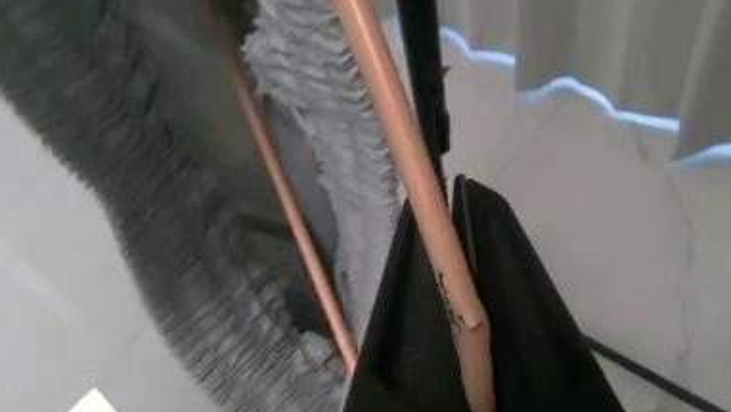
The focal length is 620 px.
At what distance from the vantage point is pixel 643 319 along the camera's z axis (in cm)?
113.1

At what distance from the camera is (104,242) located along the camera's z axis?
4.833 ft

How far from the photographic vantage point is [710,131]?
127.9 cm

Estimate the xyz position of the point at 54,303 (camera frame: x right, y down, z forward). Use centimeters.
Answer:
(-68.1, 21.5, 138.8)

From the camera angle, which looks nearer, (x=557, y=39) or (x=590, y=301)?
(x=590, y=301)

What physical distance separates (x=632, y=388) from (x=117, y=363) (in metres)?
1.00

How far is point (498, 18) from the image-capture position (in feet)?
5.07

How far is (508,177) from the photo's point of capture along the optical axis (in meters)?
1.40

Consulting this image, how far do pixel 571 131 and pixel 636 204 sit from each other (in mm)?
253

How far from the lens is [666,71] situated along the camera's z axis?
1.31 meters

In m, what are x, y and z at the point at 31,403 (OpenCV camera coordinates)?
(-0.660, 0.391, 1.248)

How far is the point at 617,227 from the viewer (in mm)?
1266

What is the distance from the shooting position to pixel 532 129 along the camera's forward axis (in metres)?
1.48

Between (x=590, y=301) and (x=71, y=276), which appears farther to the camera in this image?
(x=71, y=276)

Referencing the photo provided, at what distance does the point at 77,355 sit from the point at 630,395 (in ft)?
3.56

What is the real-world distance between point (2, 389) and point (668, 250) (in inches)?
54.21

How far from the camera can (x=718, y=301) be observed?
1122 mm

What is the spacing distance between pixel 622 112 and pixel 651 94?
0.09 meters

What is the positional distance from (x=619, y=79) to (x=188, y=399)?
45.62 inches

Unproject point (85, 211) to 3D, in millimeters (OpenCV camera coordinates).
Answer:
(-684, 15, 1548)
